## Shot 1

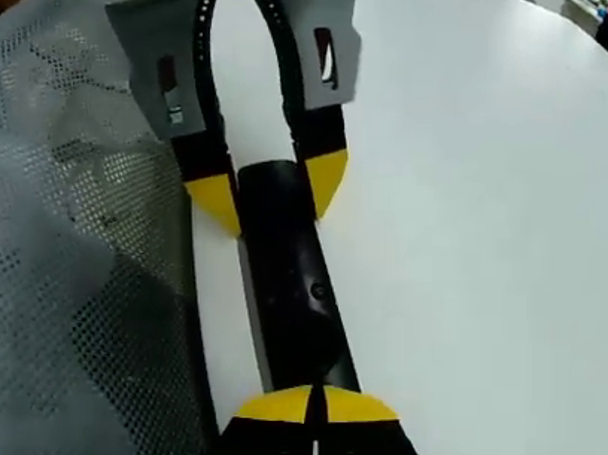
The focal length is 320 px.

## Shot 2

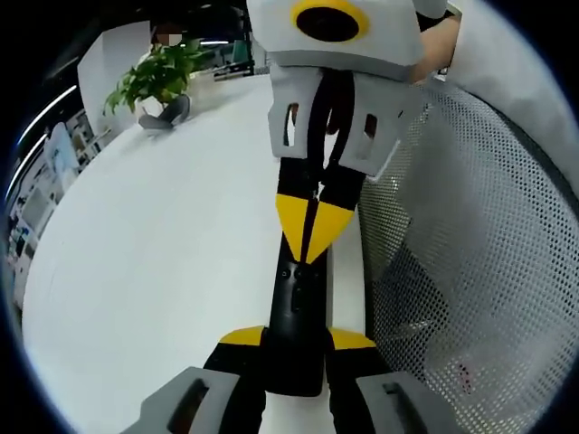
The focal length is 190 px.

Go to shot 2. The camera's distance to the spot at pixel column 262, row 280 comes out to 15.2cm.
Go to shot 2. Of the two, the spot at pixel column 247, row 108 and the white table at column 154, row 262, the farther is the spot at pixel column 247, row 108.
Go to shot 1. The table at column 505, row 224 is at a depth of 18.3cm.
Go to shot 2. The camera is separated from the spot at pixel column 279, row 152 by 11.3cm.
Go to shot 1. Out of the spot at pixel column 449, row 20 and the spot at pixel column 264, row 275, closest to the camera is the spot at pixel column 264, row 275.
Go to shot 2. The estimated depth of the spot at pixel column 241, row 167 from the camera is 24.6cm.
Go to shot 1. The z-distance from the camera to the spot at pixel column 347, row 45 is 10.9cm.
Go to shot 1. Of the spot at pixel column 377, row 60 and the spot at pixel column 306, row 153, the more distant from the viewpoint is the spot at pixel column 377, row 60.
